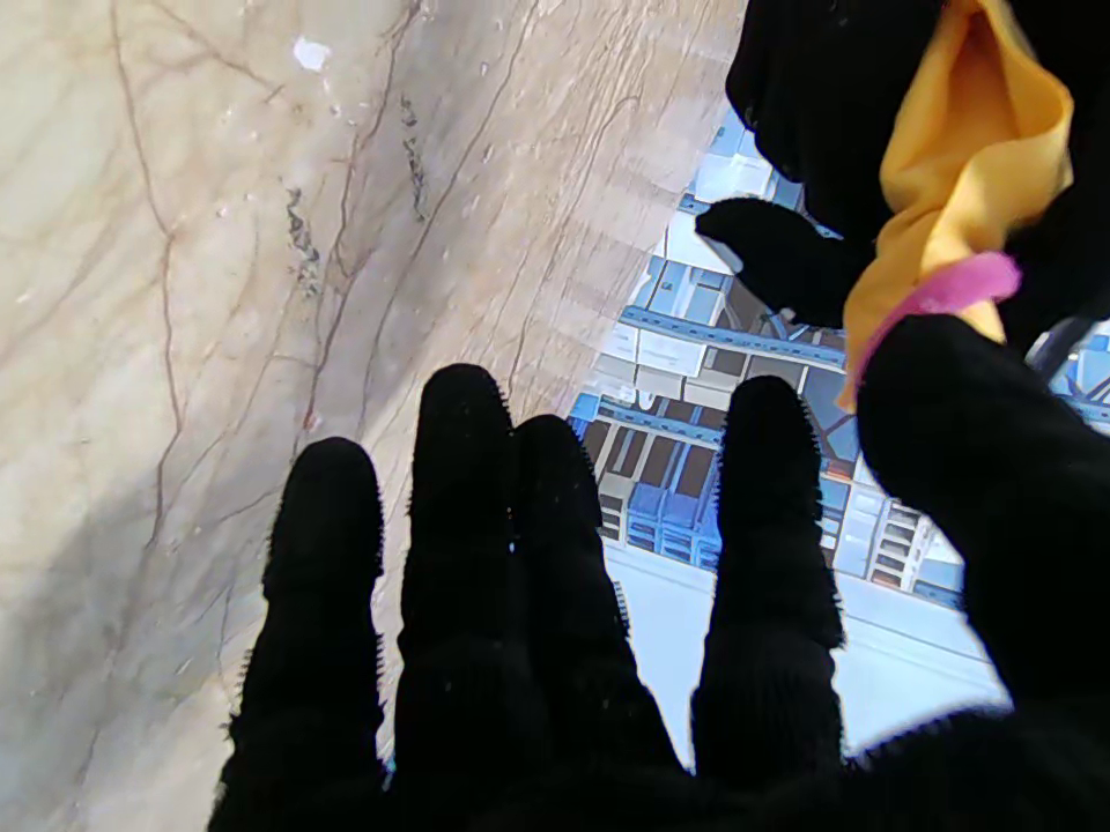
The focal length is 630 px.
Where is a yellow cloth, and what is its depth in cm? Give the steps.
Pixel: (974, 175)
Edge pixels: (879, 173), (1028, 221)
Size in pixels = sqrt((1028 - 879)**2 + (221 - 173)**2) = 157 px
Physical size ~ 2.7 cm
Depth = focal length * physical size / size in pixels = 630 * 2.7 / 157 = 10.8 cm
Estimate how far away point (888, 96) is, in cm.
13.0
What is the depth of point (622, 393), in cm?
55.1
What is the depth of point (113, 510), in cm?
15.4
